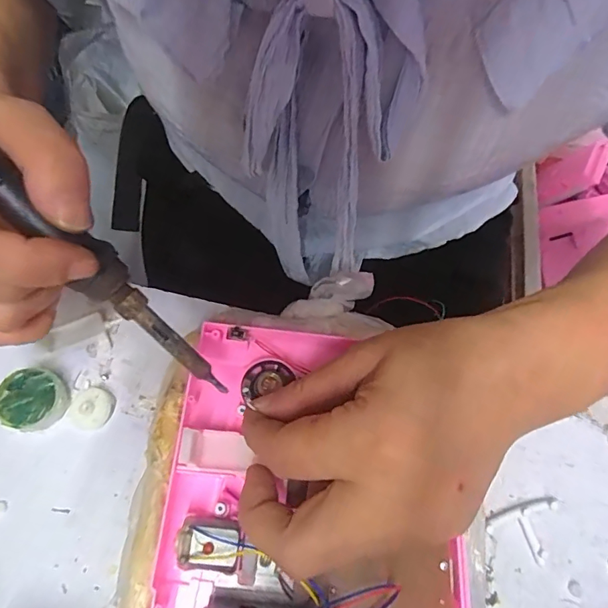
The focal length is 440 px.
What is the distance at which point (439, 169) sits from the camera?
9.86 inches

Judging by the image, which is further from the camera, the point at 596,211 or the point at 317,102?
the point at 596,211

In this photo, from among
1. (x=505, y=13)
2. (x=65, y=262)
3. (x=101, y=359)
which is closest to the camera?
(x=65, y=262)

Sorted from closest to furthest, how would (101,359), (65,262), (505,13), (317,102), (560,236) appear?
1. (65,262)
2. (505,13)
3. (317,102)
4. (101,359)
5. (560,236)

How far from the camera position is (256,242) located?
15.81 inches

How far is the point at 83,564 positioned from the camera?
216 mm

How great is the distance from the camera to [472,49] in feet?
0.640

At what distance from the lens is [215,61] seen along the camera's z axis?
0.656 feet

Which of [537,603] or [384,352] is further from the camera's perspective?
[537,603]

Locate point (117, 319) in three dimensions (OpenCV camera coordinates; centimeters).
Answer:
(-11.6, 0.9, 27.0)

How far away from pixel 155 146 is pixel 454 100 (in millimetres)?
257

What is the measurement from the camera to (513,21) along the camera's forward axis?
0.184m

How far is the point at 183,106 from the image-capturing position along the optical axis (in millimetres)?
244

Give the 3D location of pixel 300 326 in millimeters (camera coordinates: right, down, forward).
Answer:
(-2, 12, 238)

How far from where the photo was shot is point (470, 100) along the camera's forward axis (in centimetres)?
21.6

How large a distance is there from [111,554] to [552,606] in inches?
8.86

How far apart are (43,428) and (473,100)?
28.2cm

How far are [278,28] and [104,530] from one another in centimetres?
25.1

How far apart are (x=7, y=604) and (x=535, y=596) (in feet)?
0.856

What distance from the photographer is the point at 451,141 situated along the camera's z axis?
0.768 ft

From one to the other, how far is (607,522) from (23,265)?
309 millimetres

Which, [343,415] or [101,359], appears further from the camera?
[101,359]

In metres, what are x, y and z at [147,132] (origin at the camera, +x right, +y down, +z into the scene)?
(-0.136, -0.148, 0.377)
